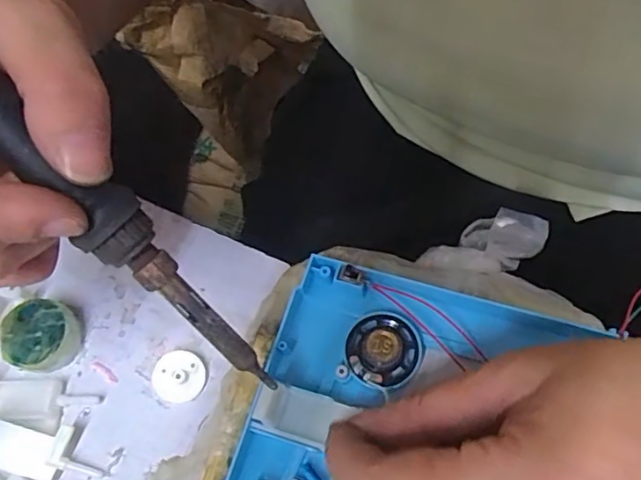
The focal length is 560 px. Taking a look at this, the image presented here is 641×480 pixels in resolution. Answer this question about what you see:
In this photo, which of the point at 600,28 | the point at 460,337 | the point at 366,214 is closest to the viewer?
the point at 600,28

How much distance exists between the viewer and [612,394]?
136mm

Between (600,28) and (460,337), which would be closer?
(600,28)

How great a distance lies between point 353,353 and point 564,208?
16.4cm

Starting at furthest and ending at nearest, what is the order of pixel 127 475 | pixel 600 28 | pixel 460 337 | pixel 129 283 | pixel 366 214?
pixel 366 214 > pixel 129 283 > pixel 127 475 > pixel 460 337 > pixel 600 28

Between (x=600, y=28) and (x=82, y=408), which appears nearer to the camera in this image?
(x=600, y=28)

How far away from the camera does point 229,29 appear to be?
1.869 feet

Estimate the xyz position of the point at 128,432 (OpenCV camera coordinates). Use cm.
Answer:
(-8.6, 8.8, 25.1)

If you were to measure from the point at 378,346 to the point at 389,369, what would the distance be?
0.034 ft

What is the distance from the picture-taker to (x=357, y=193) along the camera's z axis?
0.343 meters

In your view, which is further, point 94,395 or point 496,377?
point 94,395

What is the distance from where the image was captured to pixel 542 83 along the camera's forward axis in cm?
20.9

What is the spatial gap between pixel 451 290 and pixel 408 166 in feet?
0.401

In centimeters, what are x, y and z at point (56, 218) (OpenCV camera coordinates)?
(-7.1, -0.6, 15.2)

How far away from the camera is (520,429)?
0.136m

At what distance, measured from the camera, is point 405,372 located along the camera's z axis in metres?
0.216

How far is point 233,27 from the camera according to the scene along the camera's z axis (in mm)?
571

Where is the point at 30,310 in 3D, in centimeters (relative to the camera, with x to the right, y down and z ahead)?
(-13.5, 3.3, 26.2)

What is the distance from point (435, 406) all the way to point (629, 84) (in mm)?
130

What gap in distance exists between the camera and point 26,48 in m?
0.156

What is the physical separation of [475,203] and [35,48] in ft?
0.779

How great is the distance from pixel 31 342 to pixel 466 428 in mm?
198

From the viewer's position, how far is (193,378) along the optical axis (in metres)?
0.255
